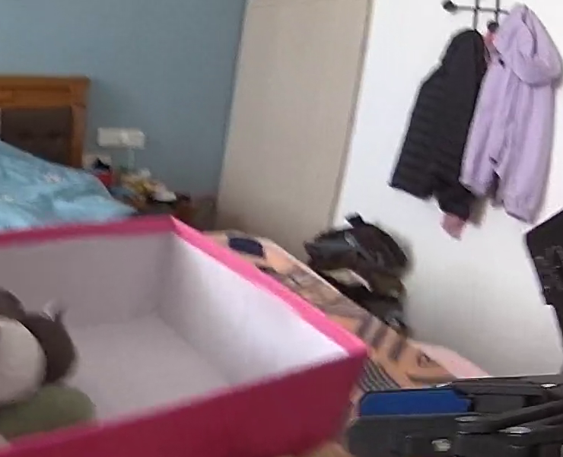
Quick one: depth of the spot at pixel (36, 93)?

1895 mm.

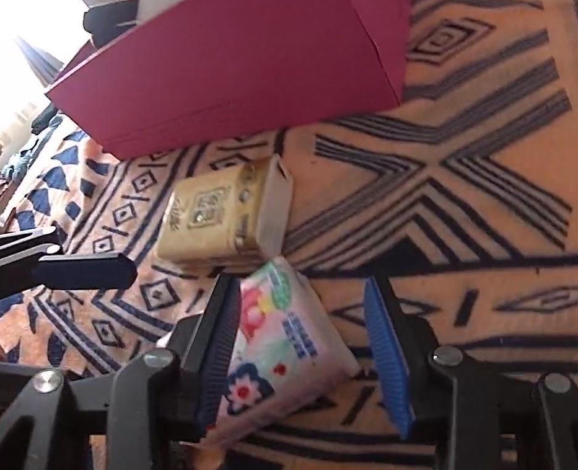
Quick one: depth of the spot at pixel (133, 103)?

258 mm.

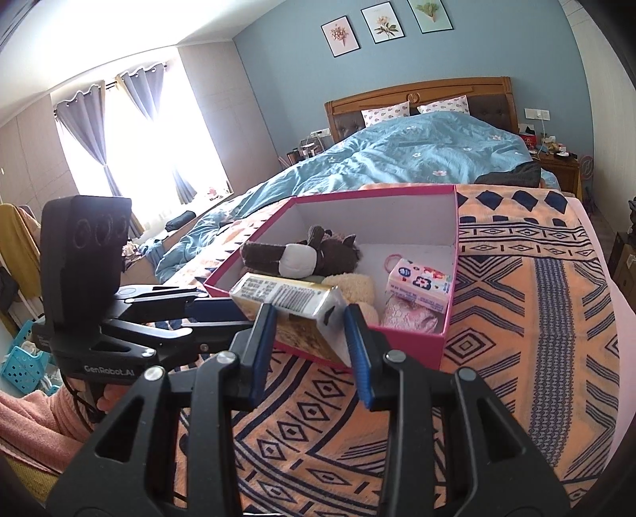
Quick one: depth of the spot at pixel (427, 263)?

335 mm.

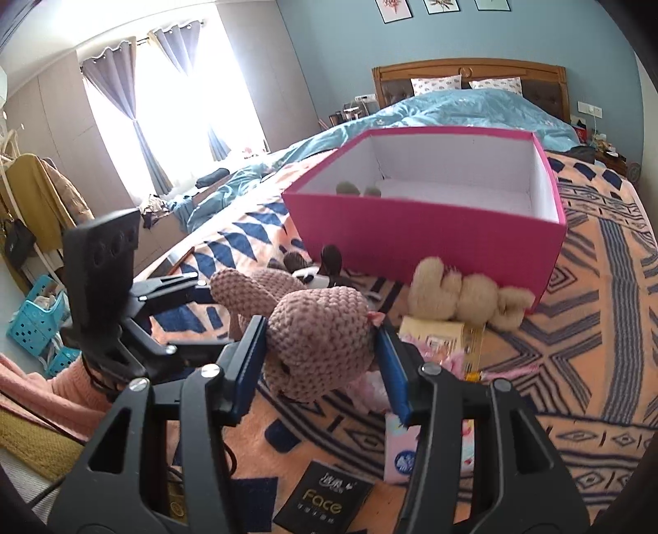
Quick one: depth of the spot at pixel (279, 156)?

1276 mm.

